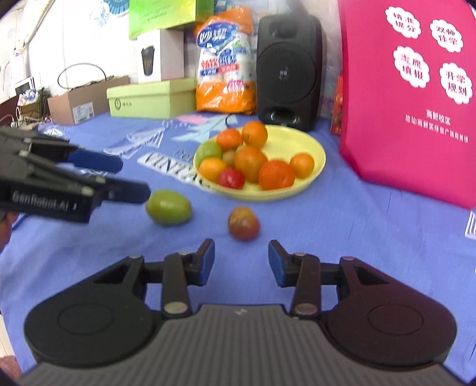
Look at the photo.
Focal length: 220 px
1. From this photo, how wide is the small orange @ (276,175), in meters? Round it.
About 0.04 meters across.
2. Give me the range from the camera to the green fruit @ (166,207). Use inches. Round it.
Roughly 9 inches from the viewpoint.
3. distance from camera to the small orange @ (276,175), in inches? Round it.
Roughly 10 inches from the viewpoint.
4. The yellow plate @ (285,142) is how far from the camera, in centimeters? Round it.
39 centimeters or so.
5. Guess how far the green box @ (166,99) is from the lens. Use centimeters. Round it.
Close to 51 centimeters.
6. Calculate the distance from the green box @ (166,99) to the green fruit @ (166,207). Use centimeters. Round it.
Around 39 centimeters.
